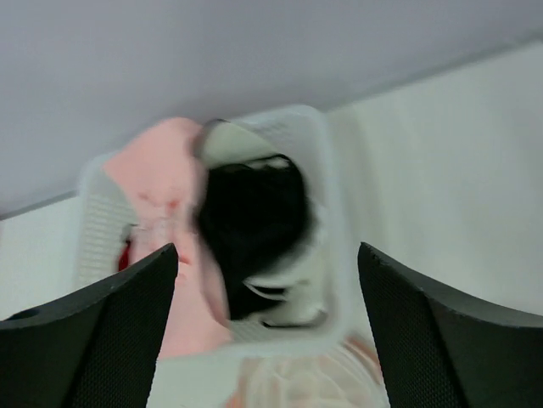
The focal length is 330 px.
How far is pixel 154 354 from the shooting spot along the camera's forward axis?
0.12 metres

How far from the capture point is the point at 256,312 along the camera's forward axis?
36.3 centimetres

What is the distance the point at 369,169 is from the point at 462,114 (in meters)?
0.14

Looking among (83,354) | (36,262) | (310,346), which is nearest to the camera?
(83,354)

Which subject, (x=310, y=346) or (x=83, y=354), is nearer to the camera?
(x=83, y=354)

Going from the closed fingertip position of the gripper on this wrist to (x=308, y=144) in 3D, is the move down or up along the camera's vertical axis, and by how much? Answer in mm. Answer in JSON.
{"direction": "up", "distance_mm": 88}

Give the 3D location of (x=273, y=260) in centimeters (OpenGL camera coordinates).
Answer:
(0.4, -5.8, -34.8)

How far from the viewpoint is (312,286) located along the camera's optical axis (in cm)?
35.2

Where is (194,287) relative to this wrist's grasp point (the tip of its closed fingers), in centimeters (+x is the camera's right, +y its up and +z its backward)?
(-7.3, -6.1, -17.9)

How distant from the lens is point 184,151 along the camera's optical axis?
0.38 meters

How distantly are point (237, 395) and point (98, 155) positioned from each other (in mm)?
393

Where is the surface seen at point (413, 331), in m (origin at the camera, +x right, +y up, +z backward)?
(0.040, -0.036, -0.092)

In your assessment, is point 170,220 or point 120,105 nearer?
point 170,220

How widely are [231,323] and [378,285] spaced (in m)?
0.27

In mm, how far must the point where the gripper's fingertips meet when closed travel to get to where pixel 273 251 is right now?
200

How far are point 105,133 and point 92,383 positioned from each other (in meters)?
0.45

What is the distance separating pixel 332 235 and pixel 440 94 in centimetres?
26.8

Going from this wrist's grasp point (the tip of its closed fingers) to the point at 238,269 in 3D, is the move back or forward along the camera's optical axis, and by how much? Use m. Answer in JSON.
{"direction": "forward", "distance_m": 0.194}

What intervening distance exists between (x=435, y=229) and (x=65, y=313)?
405 millimetres

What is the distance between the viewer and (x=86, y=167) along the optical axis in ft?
1.51

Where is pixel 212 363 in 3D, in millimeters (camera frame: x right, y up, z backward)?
(-74, -205, -428)

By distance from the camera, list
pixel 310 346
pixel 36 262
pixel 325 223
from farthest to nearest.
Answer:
pixel 36 262, pixel 325 223, pixel 310 346

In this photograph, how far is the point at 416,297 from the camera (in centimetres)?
9.1

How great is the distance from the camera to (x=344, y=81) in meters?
0.45

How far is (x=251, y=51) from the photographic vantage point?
0.37 meters

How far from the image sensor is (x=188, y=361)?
0.44 metres

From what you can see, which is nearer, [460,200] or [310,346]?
[310,346]
